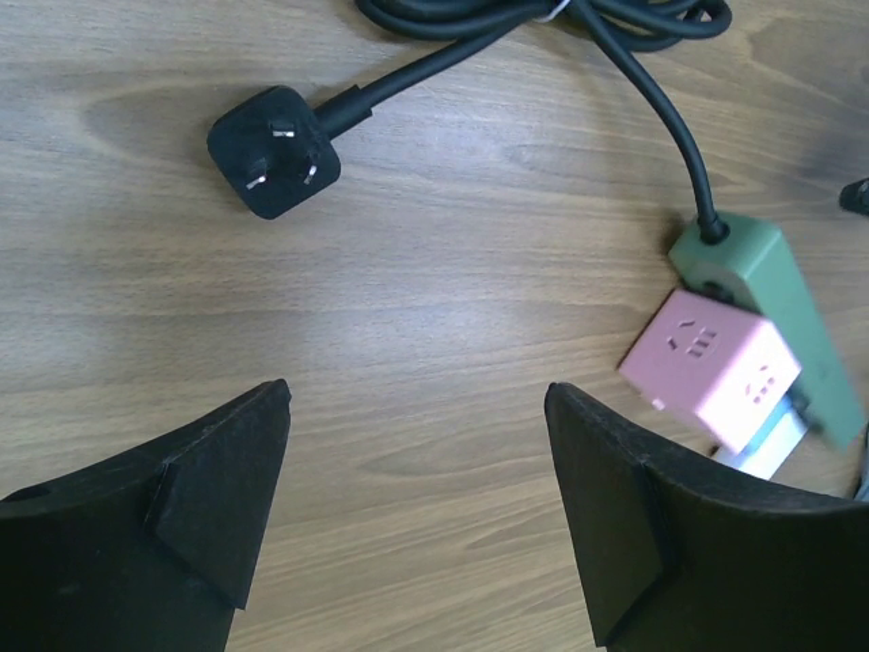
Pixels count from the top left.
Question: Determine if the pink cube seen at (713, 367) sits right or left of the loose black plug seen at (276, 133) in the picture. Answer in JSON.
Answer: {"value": "right"}

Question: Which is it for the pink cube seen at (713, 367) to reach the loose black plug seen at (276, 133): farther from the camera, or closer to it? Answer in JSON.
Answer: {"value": "closer"}

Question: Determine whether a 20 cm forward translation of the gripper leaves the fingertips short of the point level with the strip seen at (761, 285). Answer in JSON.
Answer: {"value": false}

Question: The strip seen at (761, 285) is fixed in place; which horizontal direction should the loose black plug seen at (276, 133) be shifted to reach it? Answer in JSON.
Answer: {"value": "right"}

